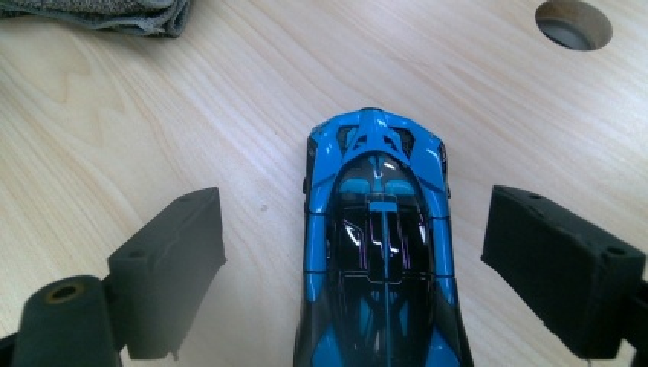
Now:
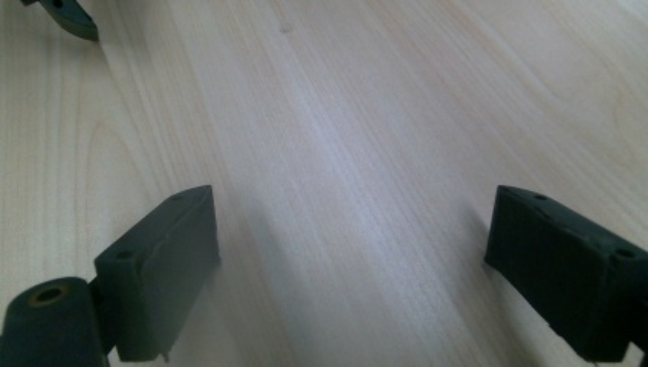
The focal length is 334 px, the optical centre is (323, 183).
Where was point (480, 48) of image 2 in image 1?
[107, 212]
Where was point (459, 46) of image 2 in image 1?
[89, 216]
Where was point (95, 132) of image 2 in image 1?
out of view
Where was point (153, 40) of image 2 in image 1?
out of view
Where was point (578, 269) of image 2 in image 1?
on the gripper
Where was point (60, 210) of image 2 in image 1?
out of view
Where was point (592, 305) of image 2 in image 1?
on the gripper
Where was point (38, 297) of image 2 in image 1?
on the gripper
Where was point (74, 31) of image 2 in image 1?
out of view
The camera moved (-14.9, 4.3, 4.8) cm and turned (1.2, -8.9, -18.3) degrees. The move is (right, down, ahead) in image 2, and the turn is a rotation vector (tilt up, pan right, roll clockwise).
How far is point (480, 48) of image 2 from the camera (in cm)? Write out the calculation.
In image 1: (107, 212)
Lens distortion: small
With the camera's turn undone = (107, 212) rotated by (-1.2, 8.9, 18.3) degrees = (174, 160)
Shift in x = 174 − 480 = -306 px
Pixels from centre = 174 − 323 = -149 px
Depth = (focal length × move right − pixels from centre × move ahead) ÷ shift = (334 × (-14.9) − (-149) × 4.8) ÷ (-306) = (-4976.6 − (-715.2)) ÷ (-306) = -4261.4 ÷ (-306) = 13.9 cm
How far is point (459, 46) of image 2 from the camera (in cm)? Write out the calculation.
In image 1: (89, 216)
Lens distortion: small
With the camera's turn undone = (89, 216) rotated by (-1.2, 8.9, 18.3) degrees = (159, 159)
Shift in x = 159 − 459 = -300 px
Pixels from centre = 159 − 323 = -164 px
Depth = (focal length × move right − pixels from centre × move ahead) ÷ shift = (334 × (-14.9) − (-164) × 4.8) ÷ (-300) = (-4976.6 − (-787.2)) ÷ (-300) = -4189.4 ÷ (-300) = 14.0 cm
